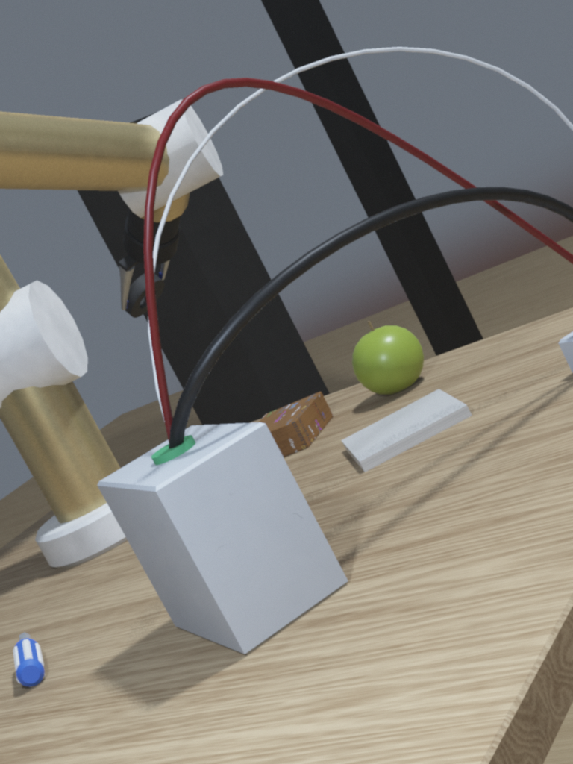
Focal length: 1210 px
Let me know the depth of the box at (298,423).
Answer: 110.1 cm
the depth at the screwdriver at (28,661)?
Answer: 82.8 cm
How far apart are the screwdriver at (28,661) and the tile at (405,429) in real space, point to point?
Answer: 33.7 cm
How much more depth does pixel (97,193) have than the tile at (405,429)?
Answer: 282.8 cm
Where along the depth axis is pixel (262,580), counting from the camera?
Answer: 69.8 cm
